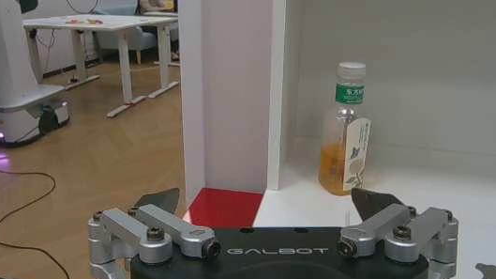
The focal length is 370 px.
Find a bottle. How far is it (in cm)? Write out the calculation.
Position in the image: (346, 132)
Endpoints: (338, 195), (355, 63)
Size in the image = sqrt((355 - 338)^2 + (195 - 63)^2) = 133 px
Actual size: about 20.3 cm
Depth = focal length * actual size / size in the image = 370 * 20.3 / 133 = 56.5 cm
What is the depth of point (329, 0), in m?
0.701
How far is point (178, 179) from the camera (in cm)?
208.6
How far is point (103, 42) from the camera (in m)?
4.973
